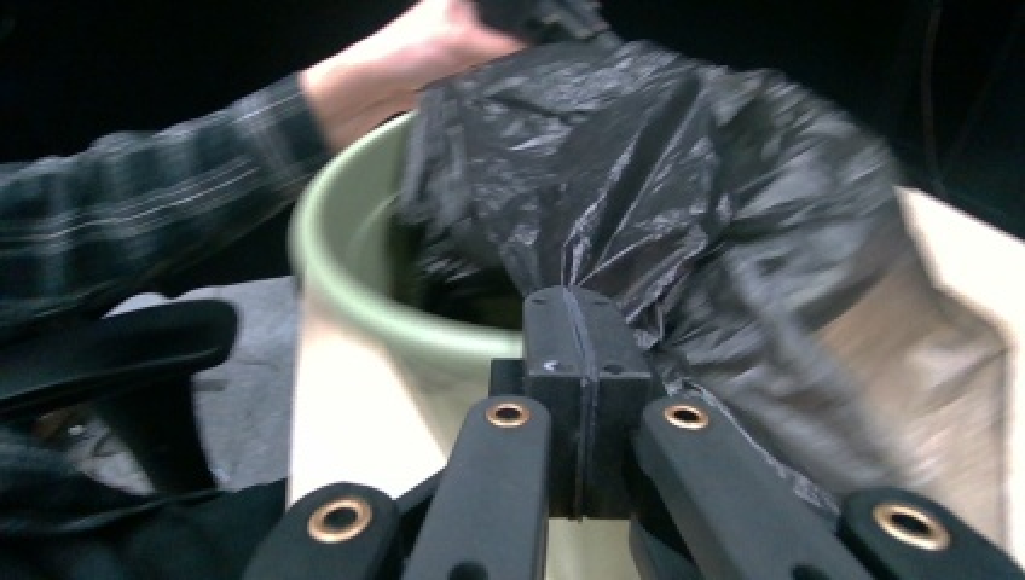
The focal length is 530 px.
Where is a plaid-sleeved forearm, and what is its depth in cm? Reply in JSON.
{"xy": [114, 211], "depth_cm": 35.5}
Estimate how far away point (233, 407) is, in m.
1.337
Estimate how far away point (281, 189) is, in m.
0.380
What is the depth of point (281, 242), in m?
1.338
